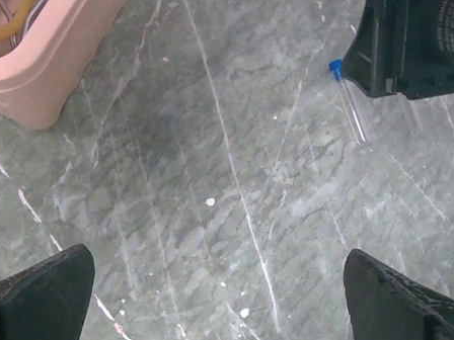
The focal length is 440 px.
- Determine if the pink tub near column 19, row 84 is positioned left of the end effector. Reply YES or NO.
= YES
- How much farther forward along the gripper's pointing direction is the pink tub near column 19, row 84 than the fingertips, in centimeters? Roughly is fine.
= 10
